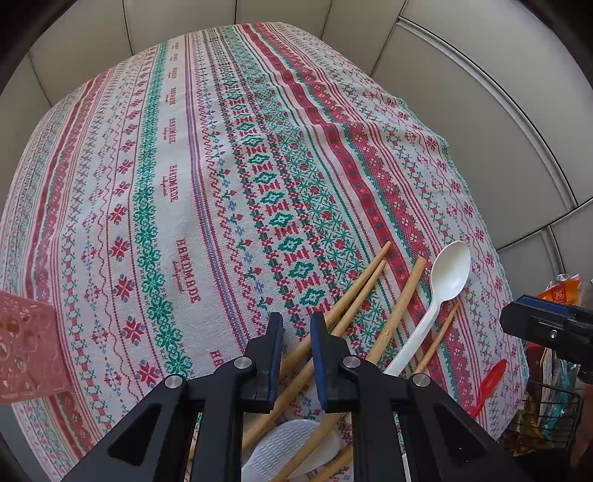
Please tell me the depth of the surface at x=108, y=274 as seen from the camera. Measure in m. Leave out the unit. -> 0.117
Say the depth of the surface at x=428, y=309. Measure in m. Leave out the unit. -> 0.139
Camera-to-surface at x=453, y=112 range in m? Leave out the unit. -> 0.427
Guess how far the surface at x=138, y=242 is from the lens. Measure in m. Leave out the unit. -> 0.128
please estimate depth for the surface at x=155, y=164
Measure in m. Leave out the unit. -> 0.150
